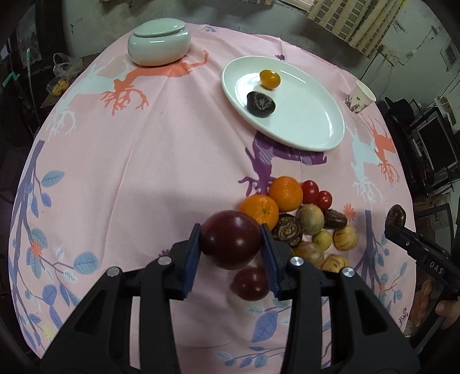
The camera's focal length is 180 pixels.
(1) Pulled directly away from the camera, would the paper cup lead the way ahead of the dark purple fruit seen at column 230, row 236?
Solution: yes
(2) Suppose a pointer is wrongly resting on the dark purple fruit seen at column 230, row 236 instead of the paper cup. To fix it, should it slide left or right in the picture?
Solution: right
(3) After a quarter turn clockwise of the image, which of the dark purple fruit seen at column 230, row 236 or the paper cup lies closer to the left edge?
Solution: the dark purple fruit
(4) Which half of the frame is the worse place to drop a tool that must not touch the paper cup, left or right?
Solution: right
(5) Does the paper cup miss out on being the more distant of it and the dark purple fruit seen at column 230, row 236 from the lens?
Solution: no
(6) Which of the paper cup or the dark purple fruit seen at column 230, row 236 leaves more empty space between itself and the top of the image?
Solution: the dark purple fruit
